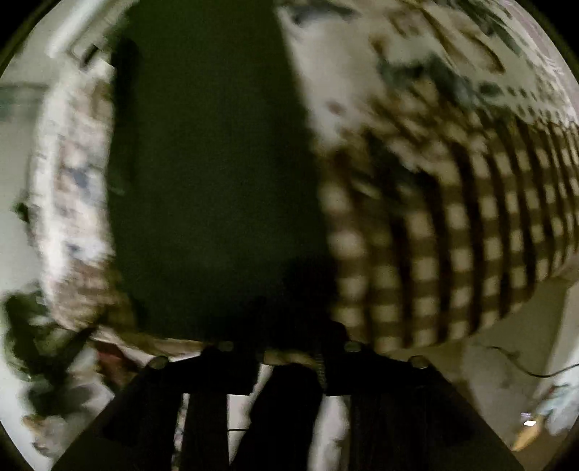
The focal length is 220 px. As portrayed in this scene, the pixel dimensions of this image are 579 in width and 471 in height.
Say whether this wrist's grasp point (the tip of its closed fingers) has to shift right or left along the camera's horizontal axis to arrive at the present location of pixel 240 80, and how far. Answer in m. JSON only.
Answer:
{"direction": "left", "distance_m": 0.043}

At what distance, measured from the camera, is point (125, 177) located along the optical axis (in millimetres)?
191

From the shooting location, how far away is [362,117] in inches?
5.21

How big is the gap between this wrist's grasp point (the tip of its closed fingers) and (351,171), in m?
0.10

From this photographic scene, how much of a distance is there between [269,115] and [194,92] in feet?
0.29

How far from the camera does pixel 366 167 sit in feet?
0.45

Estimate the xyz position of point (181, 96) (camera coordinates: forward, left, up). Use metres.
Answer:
(0.166, 0.106, 0.150)

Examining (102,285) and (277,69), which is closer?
(277,69)

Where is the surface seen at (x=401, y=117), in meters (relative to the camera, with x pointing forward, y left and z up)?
(0.124, -0.080, 0.091)

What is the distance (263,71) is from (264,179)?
9.9 cm

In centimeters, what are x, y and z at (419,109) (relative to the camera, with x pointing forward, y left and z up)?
(11.8, -9.5, 9.9)

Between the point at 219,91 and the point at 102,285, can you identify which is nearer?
the point at 219,91

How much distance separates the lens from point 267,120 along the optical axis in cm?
15.2

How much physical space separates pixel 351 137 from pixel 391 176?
3.8 cm

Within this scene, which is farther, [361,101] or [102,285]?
[102,285]

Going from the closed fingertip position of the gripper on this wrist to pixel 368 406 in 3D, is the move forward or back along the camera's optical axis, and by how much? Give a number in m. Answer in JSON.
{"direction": "back", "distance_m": 0.075}

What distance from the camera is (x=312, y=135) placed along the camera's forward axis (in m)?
0.14

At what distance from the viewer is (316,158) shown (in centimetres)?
14.8

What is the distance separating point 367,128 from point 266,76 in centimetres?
9.5

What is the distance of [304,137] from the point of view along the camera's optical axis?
147 mm

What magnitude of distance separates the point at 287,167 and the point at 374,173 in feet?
0.20

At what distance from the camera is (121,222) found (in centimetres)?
20.4

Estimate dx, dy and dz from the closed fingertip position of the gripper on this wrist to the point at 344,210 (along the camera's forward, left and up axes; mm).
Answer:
(18, -37, 61)

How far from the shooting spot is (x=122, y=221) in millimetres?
203
